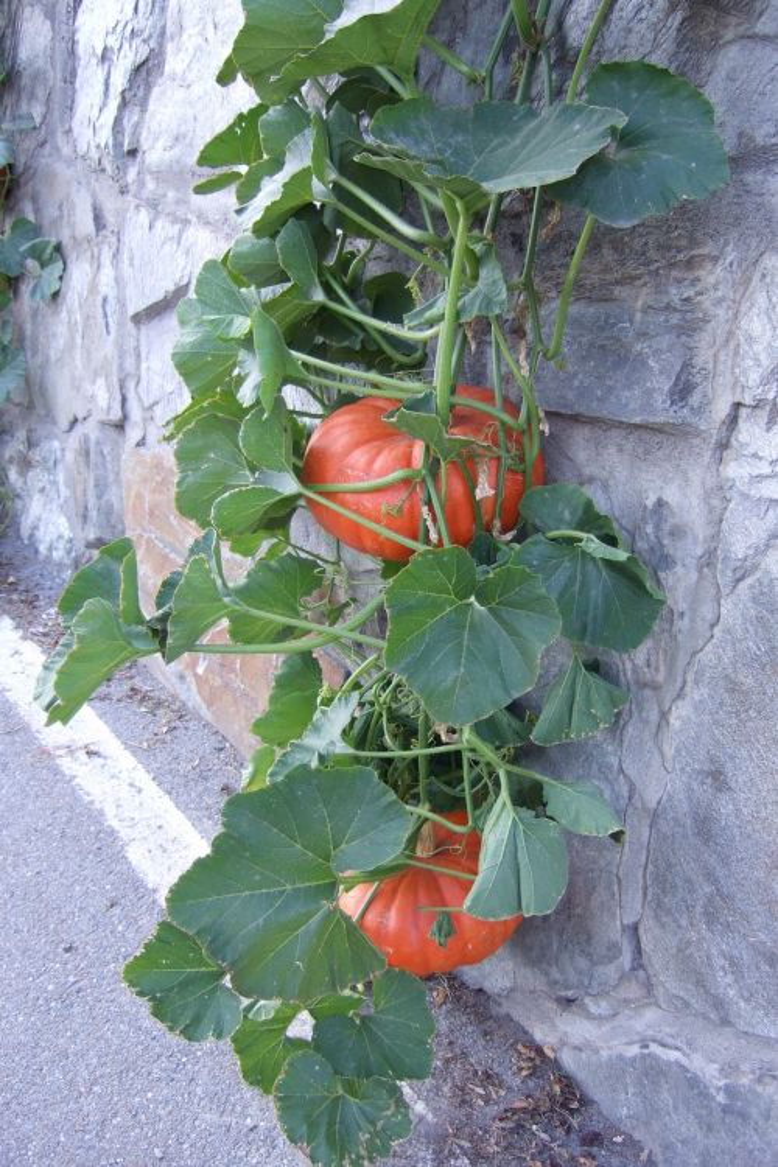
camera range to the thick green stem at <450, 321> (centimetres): 170.1
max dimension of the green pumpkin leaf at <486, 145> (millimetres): 276
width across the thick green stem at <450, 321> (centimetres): 1.7
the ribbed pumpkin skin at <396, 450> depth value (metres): 1.835
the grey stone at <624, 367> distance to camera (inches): 69.8
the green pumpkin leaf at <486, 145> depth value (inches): 63.3
